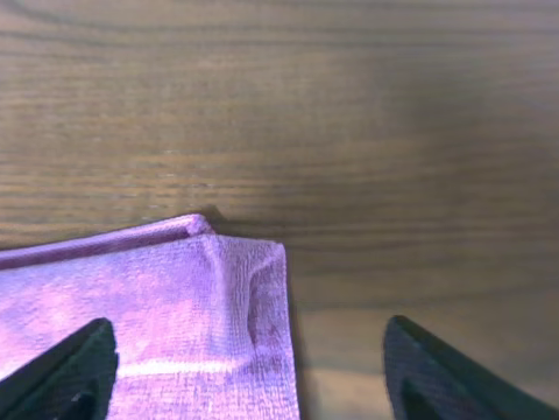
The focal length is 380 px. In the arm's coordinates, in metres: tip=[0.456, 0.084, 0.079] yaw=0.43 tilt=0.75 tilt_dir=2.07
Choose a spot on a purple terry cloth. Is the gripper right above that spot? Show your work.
Purple terry cloth: at (184, 285)
Spot straight below the gripper: (256, 340)
Offset right in the image ≈ -0.035 m
Offset up in the image ≈ 0.025 m
Image right, in the arm's axes = (cos(yaw), sin(yaw)) = (cos(0.43), sin(0.43)) = (0.909, 0.417)
Image up, in the arm's axes = (-sin(yaw), cos(yaw)) = (-0.417, 0.909)
Move = offset right × image right + offset up × image up = -0.035 × (0.909, 0.417) + 0.025 × (-0.417, 0.909) = (-0.042, 0.008) m
Goal = tip + move = (0.456, 0.084) + (-0.042, 0.008) = (0.414, 0.092) m
Length of the move = √((-0.042)² + 0.008²) = 0.043 m
Lined up (within 0.02 m)? 0.043 ≥ 0.02, so no
